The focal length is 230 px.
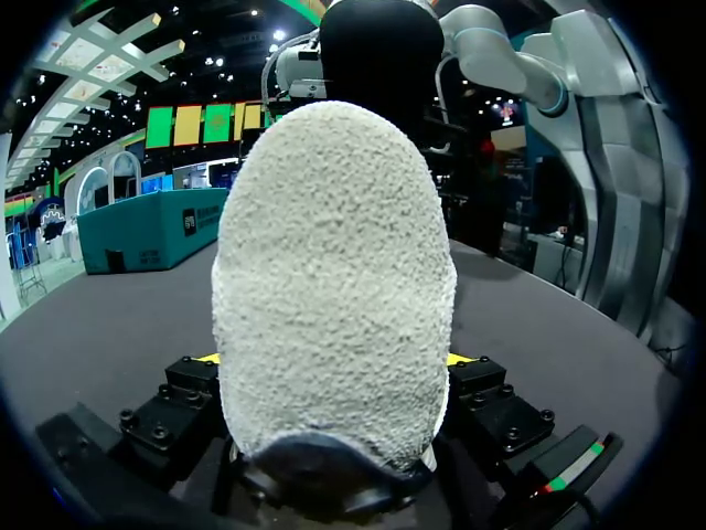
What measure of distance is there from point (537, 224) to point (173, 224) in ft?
7.452

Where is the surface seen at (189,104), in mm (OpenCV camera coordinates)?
(-3399, -3492, 3376)

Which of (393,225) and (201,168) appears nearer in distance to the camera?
(393,225)

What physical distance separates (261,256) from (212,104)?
5623 millimetres

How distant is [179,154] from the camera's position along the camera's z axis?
12.196 ft

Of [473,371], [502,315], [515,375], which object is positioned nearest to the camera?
[473,371]

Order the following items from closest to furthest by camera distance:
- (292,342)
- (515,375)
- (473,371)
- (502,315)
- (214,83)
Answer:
(292,342) < (473,371) < (515,375) < (502,315) < (214,83)

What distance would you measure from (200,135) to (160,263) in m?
5.114

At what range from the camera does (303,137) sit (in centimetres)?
5.3

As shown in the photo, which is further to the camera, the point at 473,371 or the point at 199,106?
the point at 199,106

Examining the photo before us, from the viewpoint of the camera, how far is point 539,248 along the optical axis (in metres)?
0.849

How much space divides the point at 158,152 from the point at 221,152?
66.26 inches

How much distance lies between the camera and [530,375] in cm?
11.3

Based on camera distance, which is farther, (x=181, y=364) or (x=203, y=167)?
(x=203, y=167)

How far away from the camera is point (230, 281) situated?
0.054m

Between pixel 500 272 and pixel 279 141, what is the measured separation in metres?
0.386

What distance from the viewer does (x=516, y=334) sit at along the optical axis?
0.164m

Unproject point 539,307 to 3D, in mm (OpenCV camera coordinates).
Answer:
(234, 53, 202)

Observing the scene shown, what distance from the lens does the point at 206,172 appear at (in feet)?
13.070

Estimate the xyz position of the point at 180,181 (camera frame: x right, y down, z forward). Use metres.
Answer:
(-3.526, -1.759, 3.912)

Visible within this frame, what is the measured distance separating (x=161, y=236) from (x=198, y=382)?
0.377 meters

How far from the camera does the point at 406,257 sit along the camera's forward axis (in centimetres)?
5.4

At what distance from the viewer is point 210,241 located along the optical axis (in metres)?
0.521
